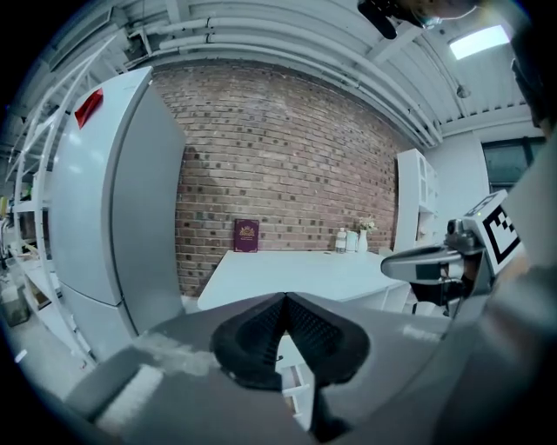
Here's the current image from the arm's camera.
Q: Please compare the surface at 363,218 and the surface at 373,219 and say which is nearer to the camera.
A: the surface at 363,218
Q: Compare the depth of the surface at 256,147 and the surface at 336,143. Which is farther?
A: the surface at 336,143
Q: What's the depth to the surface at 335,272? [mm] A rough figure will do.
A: about 616 millimeters
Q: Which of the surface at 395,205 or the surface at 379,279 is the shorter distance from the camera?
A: the surface at 379,279
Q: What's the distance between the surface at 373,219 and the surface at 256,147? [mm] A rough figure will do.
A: about 1274 millimeters
